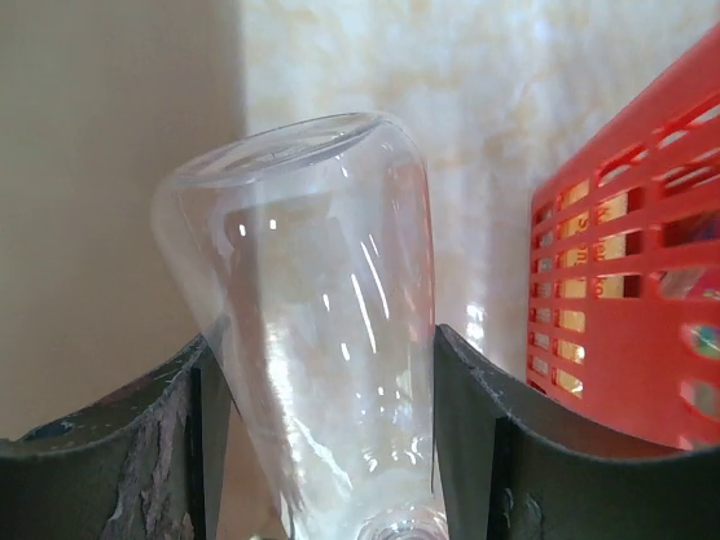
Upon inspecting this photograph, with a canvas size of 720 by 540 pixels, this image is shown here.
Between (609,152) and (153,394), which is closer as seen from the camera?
(153,394)

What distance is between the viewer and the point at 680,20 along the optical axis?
0.331m

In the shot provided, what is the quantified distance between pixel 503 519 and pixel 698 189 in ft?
0.310

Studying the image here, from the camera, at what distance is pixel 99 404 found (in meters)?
0.086

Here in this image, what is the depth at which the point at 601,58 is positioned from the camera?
33.0cm

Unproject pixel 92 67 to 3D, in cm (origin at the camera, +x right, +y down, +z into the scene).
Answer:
(-17.6, -13.3, 32.6)

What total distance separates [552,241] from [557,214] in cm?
1.8

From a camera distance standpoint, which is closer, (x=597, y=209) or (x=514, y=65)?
(x=597, y=209)

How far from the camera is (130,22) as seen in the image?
327mm

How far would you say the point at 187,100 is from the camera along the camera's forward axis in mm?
328

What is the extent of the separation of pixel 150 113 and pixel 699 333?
1.058 ft

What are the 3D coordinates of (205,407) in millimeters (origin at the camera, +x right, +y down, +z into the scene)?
(-31, 27, 101)

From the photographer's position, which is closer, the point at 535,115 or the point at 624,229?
the point at 624,229

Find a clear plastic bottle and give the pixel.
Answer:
(324, 273)

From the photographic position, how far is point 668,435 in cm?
13.3

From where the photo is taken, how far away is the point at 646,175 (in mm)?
158

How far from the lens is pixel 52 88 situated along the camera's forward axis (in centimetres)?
32.4

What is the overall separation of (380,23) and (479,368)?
28.7 cm
